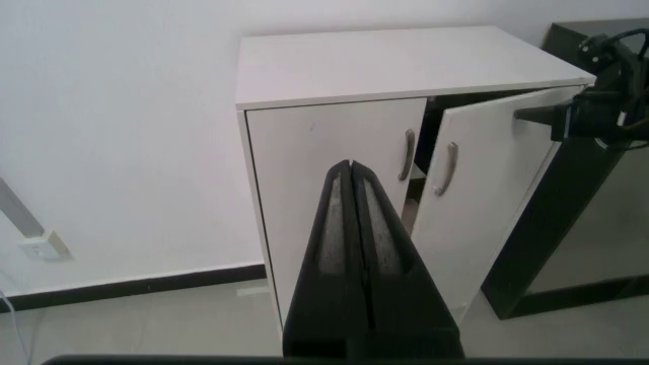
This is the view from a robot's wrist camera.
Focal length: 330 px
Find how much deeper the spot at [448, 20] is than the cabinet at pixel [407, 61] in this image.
15.1 cm
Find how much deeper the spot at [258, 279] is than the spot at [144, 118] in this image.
37.2 cm
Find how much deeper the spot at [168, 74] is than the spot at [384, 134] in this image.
16.7 cm
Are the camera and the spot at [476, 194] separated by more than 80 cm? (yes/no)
No
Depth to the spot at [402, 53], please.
49.1 cm
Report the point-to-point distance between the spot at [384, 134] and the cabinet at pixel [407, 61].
12.1 cm
